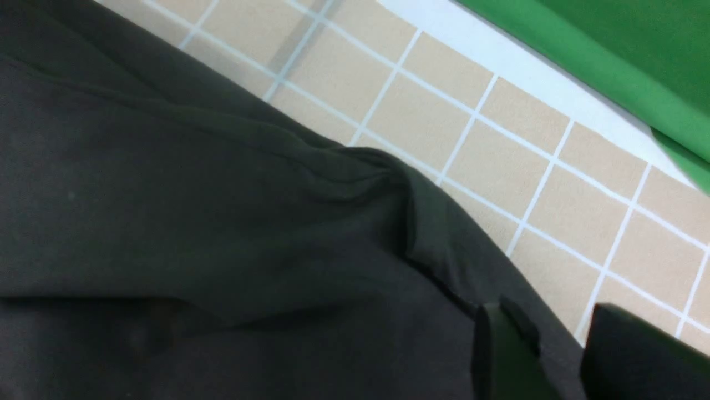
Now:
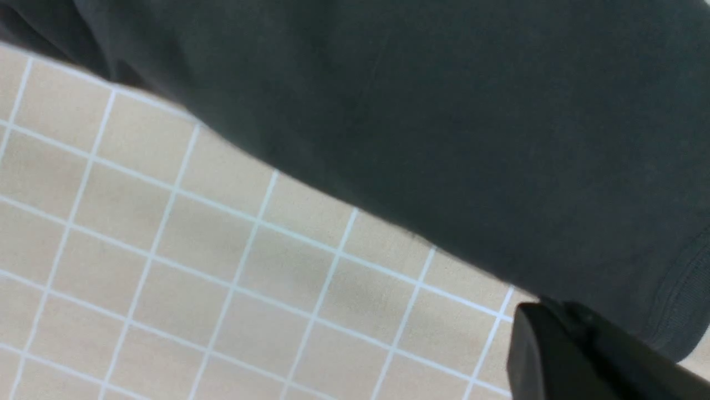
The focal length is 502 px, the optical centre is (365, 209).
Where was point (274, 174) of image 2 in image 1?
out of view
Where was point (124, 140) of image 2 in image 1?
out of view
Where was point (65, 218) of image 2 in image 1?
out of view
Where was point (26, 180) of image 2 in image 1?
out of view
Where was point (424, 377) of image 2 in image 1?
out of view
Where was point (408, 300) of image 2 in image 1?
out of view
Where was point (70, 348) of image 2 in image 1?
out of view
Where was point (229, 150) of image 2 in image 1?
out of view
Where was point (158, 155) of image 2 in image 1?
out of view
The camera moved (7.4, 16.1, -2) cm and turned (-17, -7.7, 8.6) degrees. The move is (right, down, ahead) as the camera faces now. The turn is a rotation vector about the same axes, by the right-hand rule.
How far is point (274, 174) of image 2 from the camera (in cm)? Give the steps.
In image 1: out of view, so can't triangulate
Estimated depth ≈ 26.3 cm
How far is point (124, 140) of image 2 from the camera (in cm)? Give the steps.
In image 1: out of view, so can't triangulate
Estimated depth ≈ 26.4 cm
